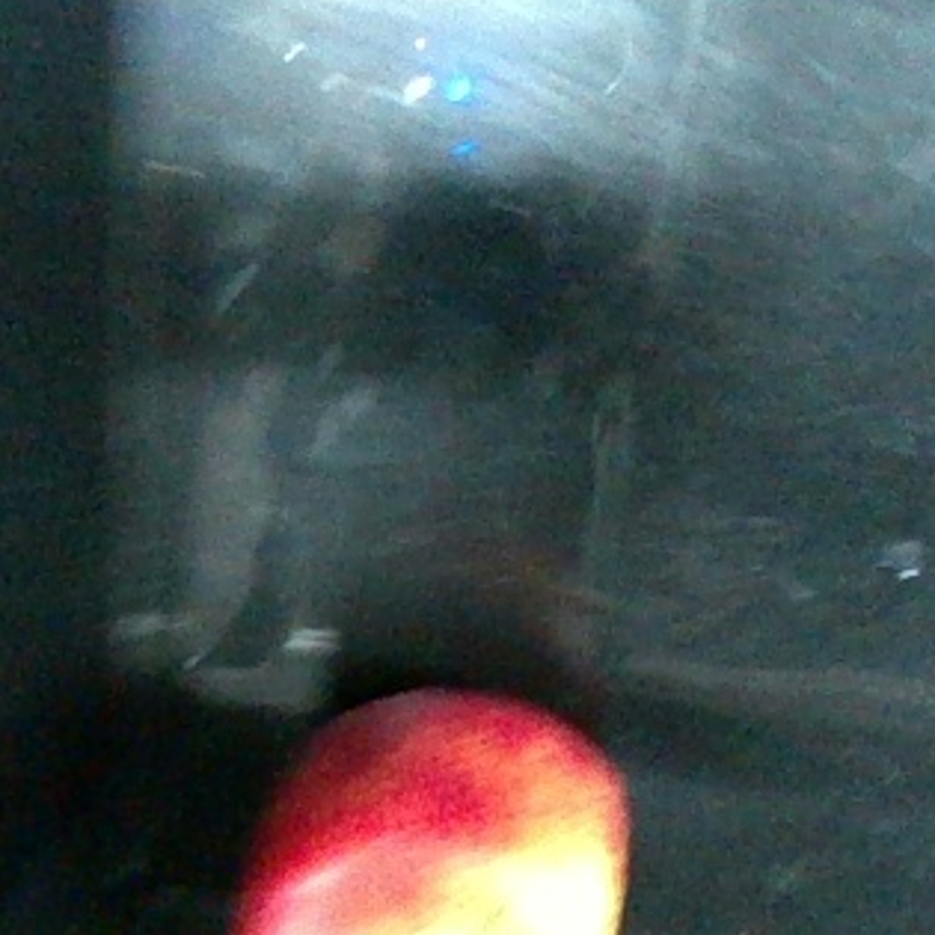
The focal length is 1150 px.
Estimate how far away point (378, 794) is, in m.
0.205
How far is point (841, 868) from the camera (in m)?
0.257
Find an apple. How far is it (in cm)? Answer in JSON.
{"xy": [425, 924], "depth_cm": 19.7}
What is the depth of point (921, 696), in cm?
23.7
